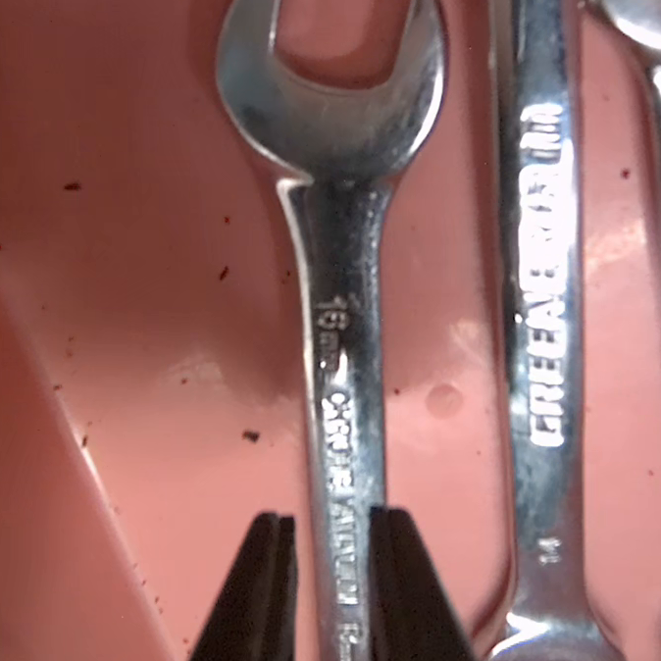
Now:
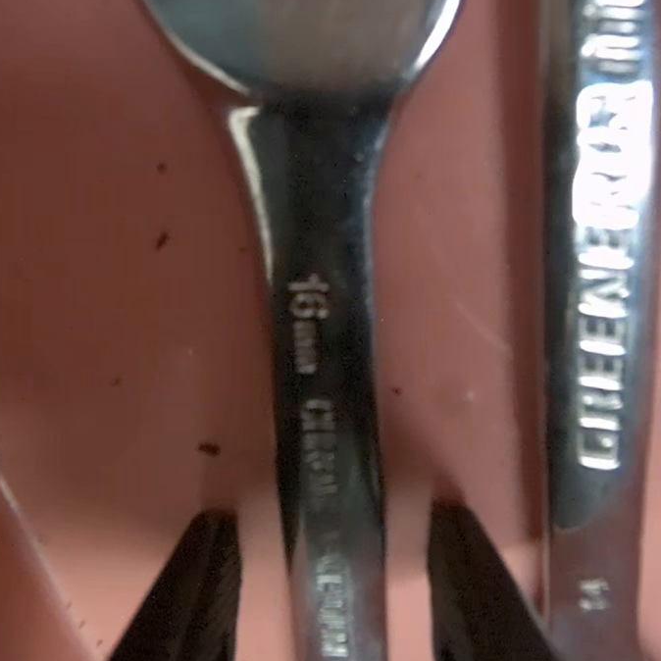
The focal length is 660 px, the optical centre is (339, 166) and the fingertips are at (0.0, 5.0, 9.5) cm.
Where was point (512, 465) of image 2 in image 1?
[483, 439]
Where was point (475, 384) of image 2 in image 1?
[454, 378]
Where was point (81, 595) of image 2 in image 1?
[145, 557]
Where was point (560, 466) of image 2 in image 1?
[519, 443]
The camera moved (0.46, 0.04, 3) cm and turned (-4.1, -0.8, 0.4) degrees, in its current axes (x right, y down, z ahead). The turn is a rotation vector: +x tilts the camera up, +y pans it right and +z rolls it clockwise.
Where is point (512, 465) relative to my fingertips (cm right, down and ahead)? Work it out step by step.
Match in image 1: (483, 439)
Lens distortion: small
With the camera's turn undone = (483, 439) rotated by (4.1, 0.8, -0.4) degrees = (490, 385)
Parallax in y = 385 − 465 = -80 px
Pixels from centre = 385 − 166 = 219 px
Depth = (focal length × move down − pixels from centre × move ahead) / parallax = (660 × 0.04 − 219 × 3) / (-80) = (26.4 − 657) / (-80) = -630.6 / (-80) = 7.9 cm
Right of the camera ≈ 2.1 cm
Down from the camera ≈ 3.4 cm
Offset = (right, down, depth) − fingertips = (2.1, 3.4, 7.9) − (0.0, 5.0, 9.5) = (2.1, -1.6, -1.6) cm
Would the fingertips close on that exact spot? no
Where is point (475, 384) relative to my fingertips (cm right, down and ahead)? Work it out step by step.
Match in image 1: (454, 378)
Lens distortion: small, but non-square pixels can throw off triangulation
Depth by eye ≈ 7.9 cm
Right of the camera = (x − centre x) × depth / focal length = (475 − 339) × 7.9 / 660 = 1.6 cm
Down from the camera = (y − centre y) × depth / focal length = (384 − 166) × 7.9 / 660 = 2.6 cm
Offset = (right, down, depth) − fingertips = (1.6, 2.6, 7.9) − (0.0, 5.0, 9.5) = (1.6, -2.4, -1.6) cm
Would the fingertips close on that exact spot? no
